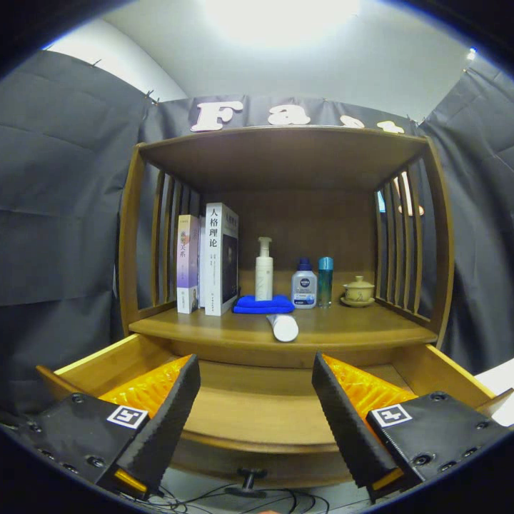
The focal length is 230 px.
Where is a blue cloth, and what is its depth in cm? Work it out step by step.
Location: (278, 305)
Endpoints: (235, 305), (292, 303)
Size in the image = √((292 - 235)² + (305 - 303)²) = 57 px
Actual size ≈ 12.4 cm
Depth = focal length × actual size / size in the image = 230 × 12.4 / 57 = 50.0 cm
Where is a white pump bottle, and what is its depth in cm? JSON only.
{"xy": [265, 261], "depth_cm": 56.8}
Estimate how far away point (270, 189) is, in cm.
64.9
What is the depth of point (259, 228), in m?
0.673
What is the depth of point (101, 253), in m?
0.784
